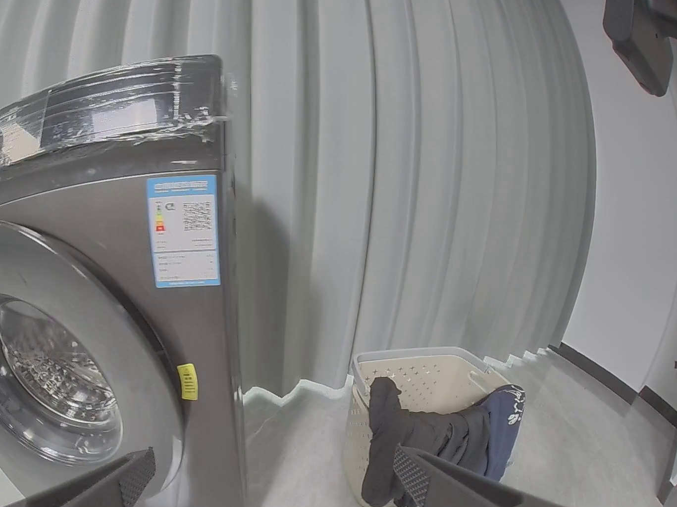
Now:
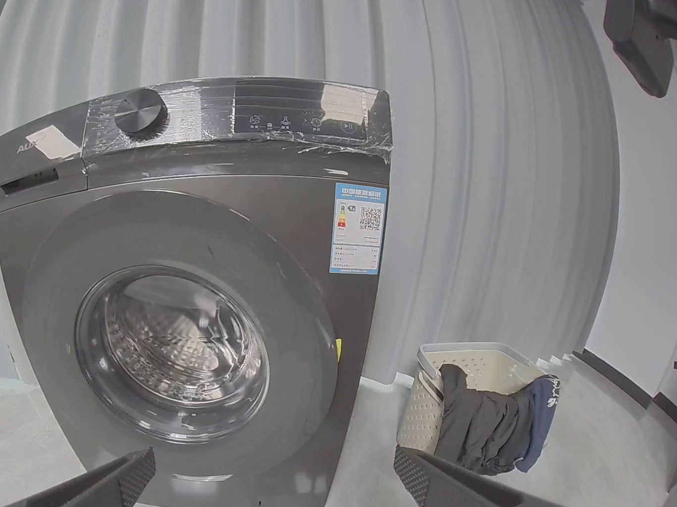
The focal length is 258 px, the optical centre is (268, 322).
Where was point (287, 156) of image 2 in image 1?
[92, 160]
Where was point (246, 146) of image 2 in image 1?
[51, 158]
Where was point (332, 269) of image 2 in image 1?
[159, 283]
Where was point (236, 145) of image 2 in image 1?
[43, 160]
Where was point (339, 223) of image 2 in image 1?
[158, 227]
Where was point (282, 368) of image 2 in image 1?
[122, 397]
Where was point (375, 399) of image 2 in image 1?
[324, 408]
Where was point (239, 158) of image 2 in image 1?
[50, 173]
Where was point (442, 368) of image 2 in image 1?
[374, 383]
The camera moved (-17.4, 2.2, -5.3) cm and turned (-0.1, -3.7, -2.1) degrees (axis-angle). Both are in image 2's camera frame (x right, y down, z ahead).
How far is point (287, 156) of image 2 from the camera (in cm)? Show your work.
Match in image 1: (92, 160)
Lens distortion: too large to triangulate
Estimated depth ≈ 25.8 cm
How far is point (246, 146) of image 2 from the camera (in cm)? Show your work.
Match in image 1: (51, 158)
Lens distortion: too large to triangulate
Estimated depth ≈ 24.9 cm
